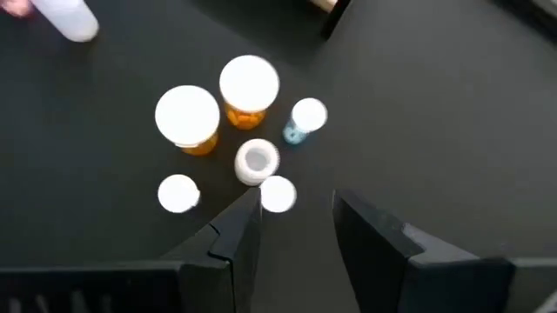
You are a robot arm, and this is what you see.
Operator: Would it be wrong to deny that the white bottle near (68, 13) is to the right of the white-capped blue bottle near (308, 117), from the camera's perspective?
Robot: No.
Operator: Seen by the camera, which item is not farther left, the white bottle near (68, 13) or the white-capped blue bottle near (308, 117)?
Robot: The white-capped blue bottle.
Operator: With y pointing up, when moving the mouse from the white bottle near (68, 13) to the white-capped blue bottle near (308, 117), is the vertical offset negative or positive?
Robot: Negative.
